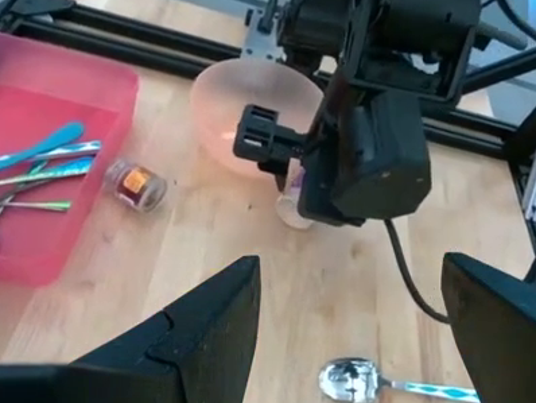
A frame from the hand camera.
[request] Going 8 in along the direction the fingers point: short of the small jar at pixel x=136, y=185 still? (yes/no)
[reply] Yes.
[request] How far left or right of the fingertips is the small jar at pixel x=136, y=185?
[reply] Around 18.3 cm to the left.
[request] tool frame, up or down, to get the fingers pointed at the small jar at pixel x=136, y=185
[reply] It's down in the gripper's frame.
